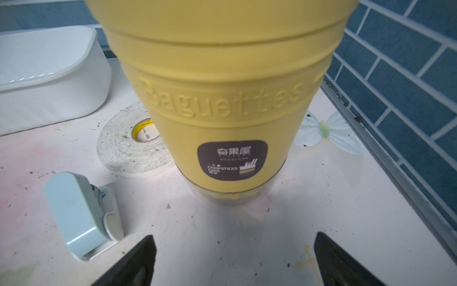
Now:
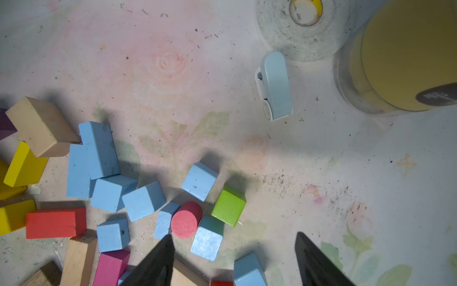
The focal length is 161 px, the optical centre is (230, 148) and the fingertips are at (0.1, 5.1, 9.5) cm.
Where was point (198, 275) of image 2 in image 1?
out of view
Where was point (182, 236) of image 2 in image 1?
out of view
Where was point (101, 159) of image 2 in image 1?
out of view
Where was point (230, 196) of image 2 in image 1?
out of view
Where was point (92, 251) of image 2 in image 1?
out of view
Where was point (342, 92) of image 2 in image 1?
[195, 190]
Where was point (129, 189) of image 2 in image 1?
out of view
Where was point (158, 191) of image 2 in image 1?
out of view
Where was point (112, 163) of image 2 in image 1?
out of view
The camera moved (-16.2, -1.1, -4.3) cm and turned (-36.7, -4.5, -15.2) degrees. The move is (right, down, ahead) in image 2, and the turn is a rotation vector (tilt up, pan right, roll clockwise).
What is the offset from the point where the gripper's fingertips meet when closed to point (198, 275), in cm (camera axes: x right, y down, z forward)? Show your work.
Same point in image 1: out of view, so can't triangulate
Depth by eye: about 21.1 cm
Right of the camera: about -4.2 cm
Down from the camera: about 15.6 cm
From the fingertips = (right, down, depth) - fingertips = (-4.2, 15.6, 21.1) - (0.1, 5.1, 9.5) = (-4.3, 10.5, 11.6) cm
Would closing now pinch that exact spot? no
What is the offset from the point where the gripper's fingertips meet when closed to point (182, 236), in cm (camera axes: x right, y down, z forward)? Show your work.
Same point in image 1: out of view, so can't triangulate
Depth by eye: about 18.1 cm
Right of the camera: about -5.4 cm
Down from the camera: about 9.3 cm
From the fingertips = (right, down, depth) - fingertips = (-5.4, 9.3, 18.1) - (0.1, 5.1, 9.5) = (-5.5, 4.2, 8.6) cm
Would closing now pinch that exact spot? no
